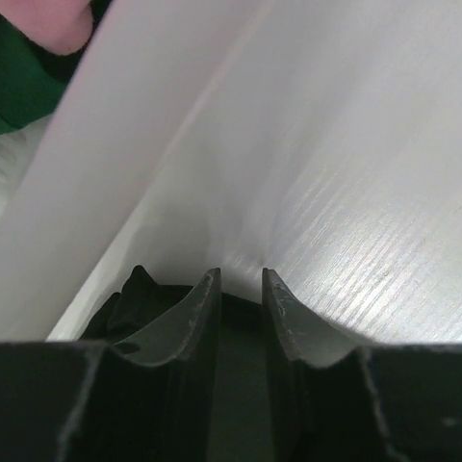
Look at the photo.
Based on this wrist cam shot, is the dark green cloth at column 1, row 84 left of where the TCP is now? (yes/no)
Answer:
Yes
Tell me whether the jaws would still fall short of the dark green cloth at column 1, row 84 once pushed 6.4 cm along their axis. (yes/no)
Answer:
No
